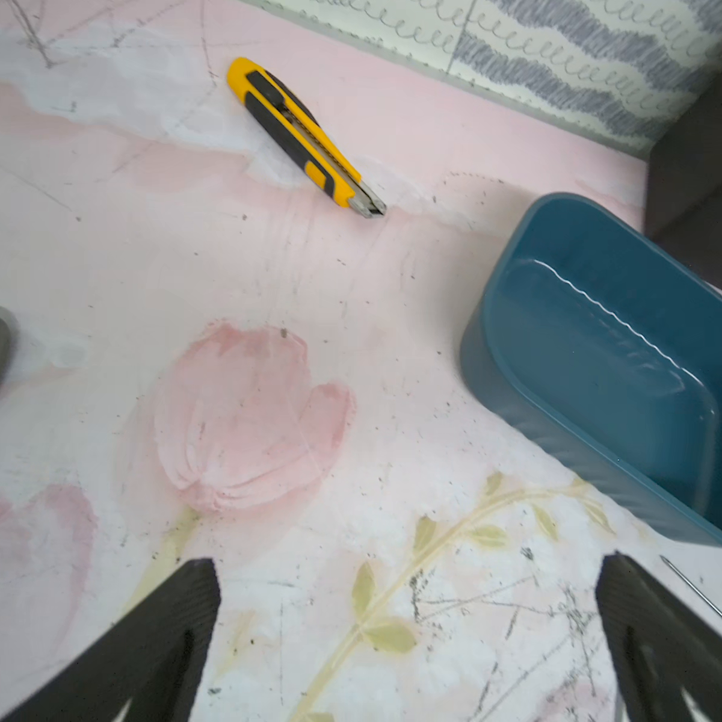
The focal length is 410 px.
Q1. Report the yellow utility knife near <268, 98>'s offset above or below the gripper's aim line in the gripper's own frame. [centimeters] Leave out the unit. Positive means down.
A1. -11

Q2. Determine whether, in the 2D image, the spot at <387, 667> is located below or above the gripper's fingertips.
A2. Below

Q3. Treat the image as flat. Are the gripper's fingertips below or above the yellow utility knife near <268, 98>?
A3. Below

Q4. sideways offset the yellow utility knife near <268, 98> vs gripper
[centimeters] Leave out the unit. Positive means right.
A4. -10

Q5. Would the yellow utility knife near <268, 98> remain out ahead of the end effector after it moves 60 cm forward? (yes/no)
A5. No

